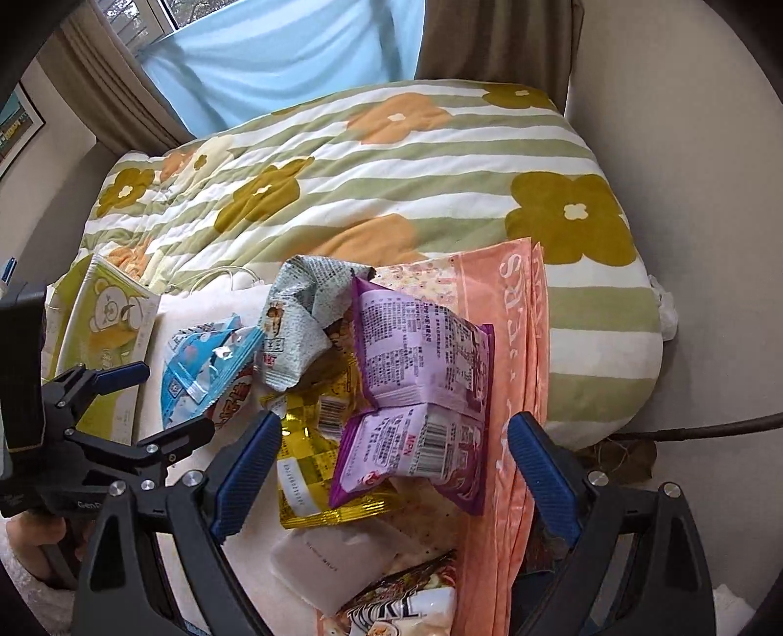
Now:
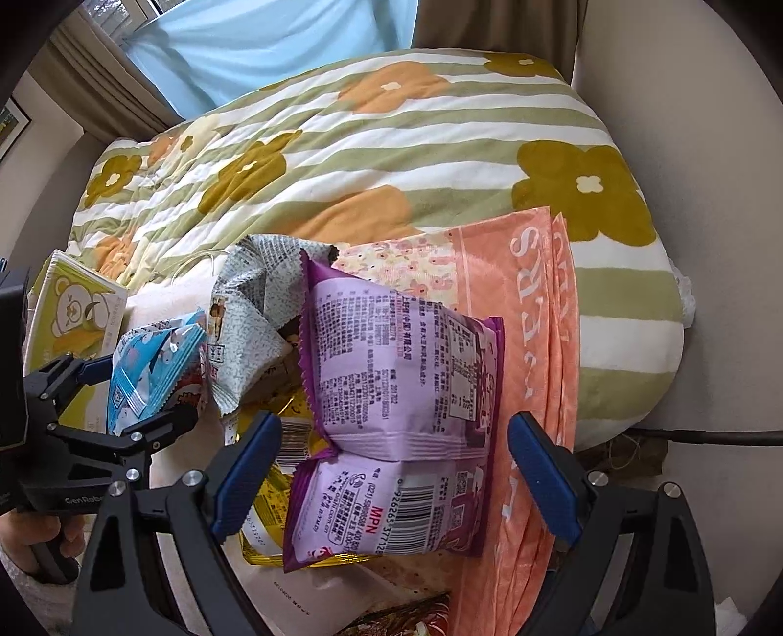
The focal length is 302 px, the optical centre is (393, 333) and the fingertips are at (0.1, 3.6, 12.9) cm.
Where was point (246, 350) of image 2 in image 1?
[303, 341]
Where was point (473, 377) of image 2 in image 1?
[471, 361]
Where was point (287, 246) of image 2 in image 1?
[335, 266]
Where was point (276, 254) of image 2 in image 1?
[326, 271]
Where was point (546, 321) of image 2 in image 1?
[525, 324]
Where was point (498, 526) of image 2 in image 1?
[494, 479]
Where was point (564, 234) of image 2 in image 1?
[540, 258]
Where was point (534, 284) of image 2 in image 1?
[517, 298]
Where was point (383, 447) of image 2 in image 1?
[415, 394]
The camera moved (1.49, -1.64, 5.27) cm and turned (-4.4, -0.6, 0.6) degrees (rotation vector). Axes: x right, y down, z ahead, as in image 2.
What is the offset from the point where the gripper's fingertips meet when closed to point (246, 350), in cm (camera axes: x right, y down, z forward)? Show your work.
Same point in image 1: (303, 341)
Lens distortion: too large to triangulate
Estimated depth ≈ 13.0 cm
Right of the camera ≈ -6.9 cm
Down from the camera ≈ 0.8 cm
From the fingertips = (right, down, depth) − fingertips = (-6.9, 0.8, 13.0) − (0.1, 3.6, 12.9) = (-7.0, -2.8, 0.1) cm
Would the fingertips close on that exact spot? no
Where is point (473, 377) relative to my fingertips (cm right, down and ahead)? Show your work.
Same point in image 1: (471, 361)
Lens distortion: small
Without the rotation = (471, 361) rotated by (4.4, 0.6, -0.6) degrees = (474, 337)
Parallax in y = 337 − 377 = -40 px
Pixels from centre = 337 − 333 = 4 px
Depth = (focal length × move down − pixels from centre × move ahead) ÷ parallax = (302 × (-1.64) − 4 × 5.27) ÷ (-40) = (-495.28 − 21.08) ÷ (-40) = -516.36 ÷ (-40) = 12.9 cm
Right of the camera ≈ 3.6 cm
Down from the camera ≈ 1.9 cm
From the fingertips = (right, down, depth) − fingertips = (3.6, 1.9, 12.9) − (0.1, 3.6, 12.9) = (3.5, -1.7, 0.0) cm
Would the fingertips close on that exact spot? maybe
